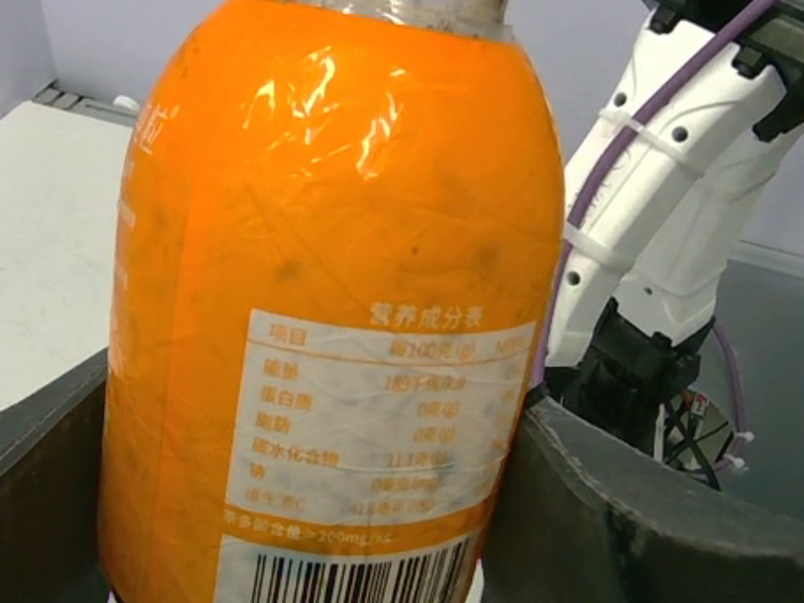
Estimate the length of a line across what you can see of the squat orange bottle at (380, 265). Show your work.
Real span ≈ 5.5 cm
Edge pixels: (118, 249), (551, 276)
Span in pixels = √((551 − 118)² + (276 − 249)²) = 434 px
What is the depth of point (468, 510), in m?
0.103
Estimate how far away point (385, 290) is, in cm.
8.5
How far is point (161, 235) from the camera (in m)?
0.090
